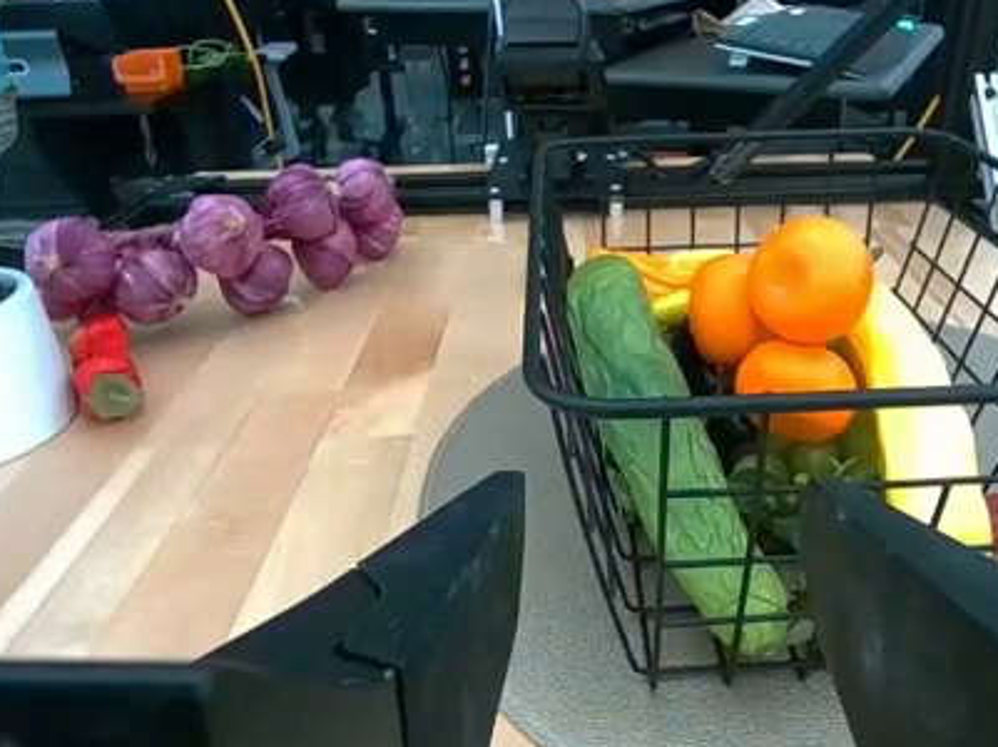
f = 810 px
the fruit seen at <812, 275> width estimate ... 0.04 m
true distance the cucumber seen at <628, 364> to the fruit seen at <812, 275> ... 0.07 m
